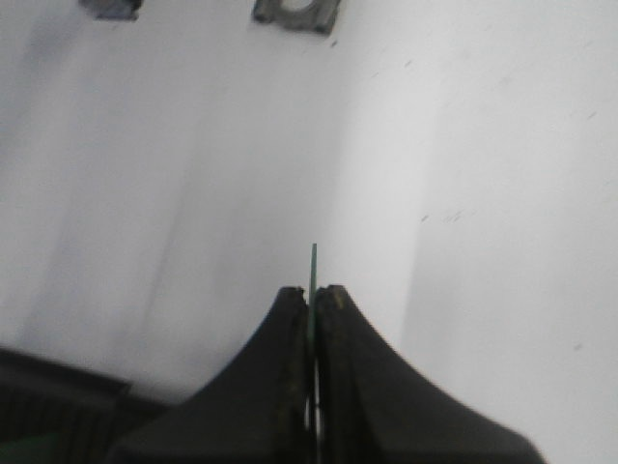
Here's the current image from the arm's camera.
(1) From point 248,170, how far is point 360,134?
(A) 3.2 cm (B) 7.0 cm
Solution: B
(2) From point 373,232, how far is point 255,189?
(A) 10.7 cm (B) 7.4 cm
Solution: B
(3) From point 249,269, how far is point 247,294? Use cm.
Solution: 1.4 cm.
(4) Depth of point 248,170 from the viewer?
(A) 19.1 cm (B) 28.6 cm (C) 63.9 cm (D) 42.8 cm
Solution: B
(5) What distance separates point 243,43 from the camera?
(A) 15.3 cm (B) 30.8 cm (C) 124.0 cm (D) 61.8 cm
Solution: B
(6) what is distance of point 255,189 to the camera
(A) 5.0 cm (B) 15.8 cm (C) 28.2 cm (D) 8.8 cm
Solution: C
